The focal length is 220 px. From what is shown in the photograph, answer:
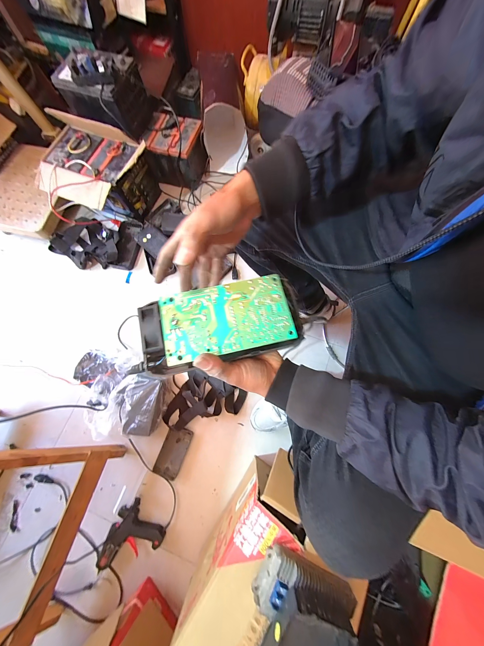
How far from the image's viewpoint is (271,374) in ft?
0.99

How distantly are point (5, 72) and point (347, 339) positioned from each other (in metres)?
1.47

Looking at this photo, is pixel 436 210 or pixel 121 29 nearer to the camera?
pixel 436 210

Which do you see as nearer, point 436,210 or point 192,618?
point 436,210

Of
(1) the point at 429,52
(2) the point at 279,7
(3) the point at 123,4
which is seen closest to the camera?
(1) the point at 429,52

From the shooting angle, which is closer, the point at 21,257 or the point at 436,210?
the point at 436,210

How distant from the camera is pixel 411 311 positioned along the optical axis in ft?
1.11

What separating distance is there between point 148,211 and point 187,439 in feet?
3.03

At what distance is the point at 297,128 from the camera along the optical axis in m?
0.27

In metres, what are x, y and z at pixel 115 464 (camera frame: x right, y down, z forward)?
(-0.418, 0.467, 0.717)

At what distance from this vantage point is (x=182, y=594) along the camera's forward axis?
615 mm

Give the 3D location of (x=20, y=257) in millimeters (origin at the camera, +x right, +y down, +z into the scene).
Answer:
(-917, -271, 897)

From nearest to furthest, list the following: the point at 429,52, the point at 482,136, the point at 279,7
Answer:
the point at 482,136 < the point at 429,52 < the point at 279,7

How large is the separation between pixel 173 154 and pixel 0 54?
0.64 m

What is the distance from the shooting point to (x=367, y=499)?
0.26 m

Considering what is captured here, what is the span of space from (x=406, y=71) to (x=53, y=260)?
1161 millimetres

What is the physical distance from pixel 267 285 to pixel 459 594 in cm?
70.3

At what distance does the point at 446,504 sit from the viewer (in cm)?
21.9

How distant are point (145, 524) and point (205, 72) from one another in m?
1.53

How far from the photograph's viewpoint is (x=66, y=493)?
0.71 metres

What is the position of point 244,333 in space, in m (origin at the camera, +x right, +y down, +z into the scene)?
(0.004, 0.013, 0.268)

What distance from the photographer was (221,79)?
81.9cm

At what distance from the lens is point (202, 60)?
0.75m
